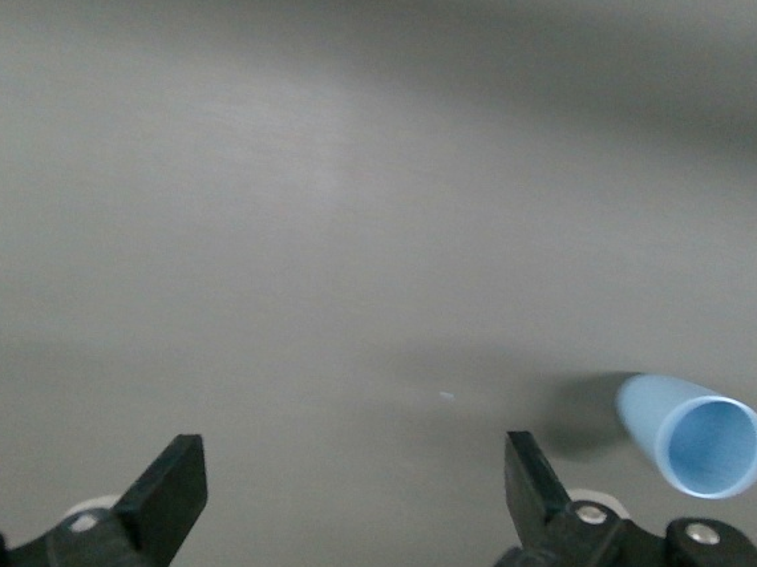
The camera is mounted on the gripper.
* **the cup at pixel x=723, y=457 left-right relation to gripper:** right
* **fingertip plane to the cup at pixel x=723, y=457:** 24.9 cm
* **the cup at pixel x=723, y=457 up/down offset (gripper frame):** down 11.4 cm
